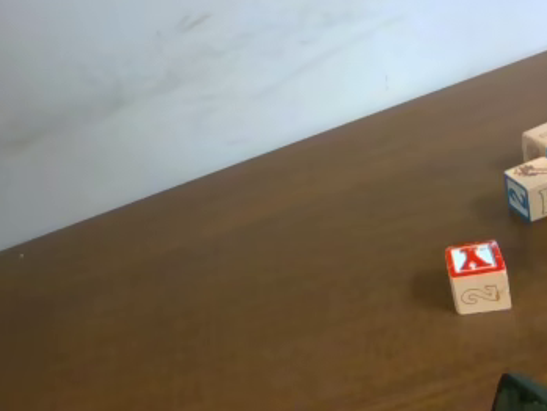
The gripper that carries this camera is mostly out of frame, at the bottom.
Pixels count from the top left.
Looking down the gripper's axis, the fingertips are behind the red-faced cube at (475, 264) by nineteen centimetres.
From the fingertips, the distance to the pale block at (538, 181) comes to thirty-two centimetres.
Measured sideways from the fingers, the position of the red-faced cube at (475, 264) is fourteen centimetres to the right.
